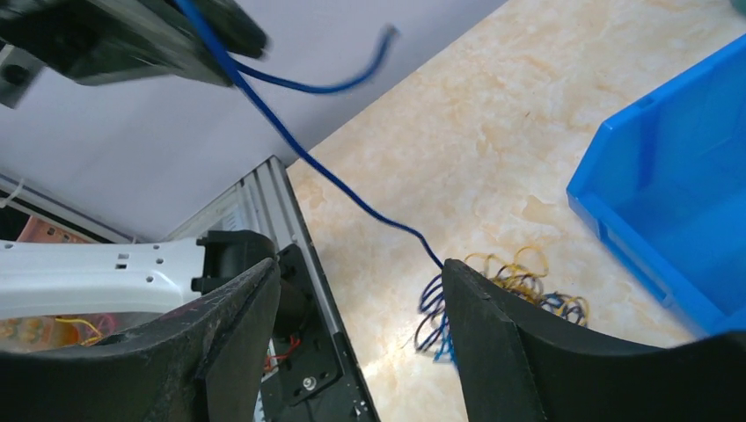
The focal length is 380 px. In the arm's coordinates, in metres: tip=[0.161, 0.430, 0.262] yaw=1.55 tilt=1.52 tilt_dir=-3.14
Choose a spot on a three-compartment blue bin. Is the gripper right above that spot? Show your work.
Three-compartment blue bin: pixel (656, 189)
Spot straight below the gripper: (363, 266)
Gap right in the picture ≈ 0.178 m
Gap up in the picture ≈ 0.149 m
Picture right, in the arm's axes = (cos(yaw), sin(yaw)) = (cos(1.55), sin(1.55)) = (0.021, 1.000)
Picture up, in the arm's axes = (-sin(yaw), cos(yaw)) = (-1.000, 0.021)
Move = gap right * picture right + gap up * picture up = 0.178 * (0.021, 1.000) + 0.149 * (-1.000, 0.021) = (-0.145, 0.181) m
New position = tip + move = (0.161, 0.430) + (-0.145, 0.181) = (0.016, 0.611) m
Distance to move = sqrt((-0.145)^2 + 0.181^2) = 0.232 m
Lined up (within 0.02 m)? 0.232 >= 0.02, so no
